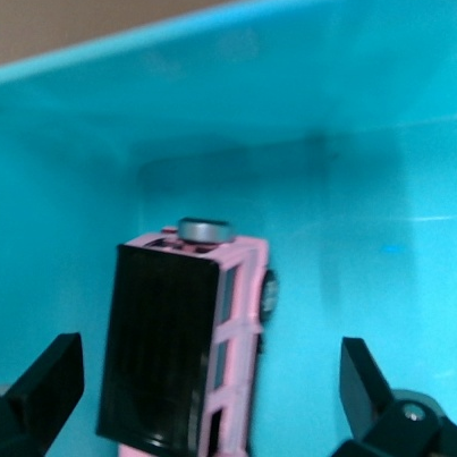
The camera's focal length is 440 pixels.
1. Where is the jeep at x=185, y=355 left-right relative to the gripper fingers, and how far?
left 0.010m
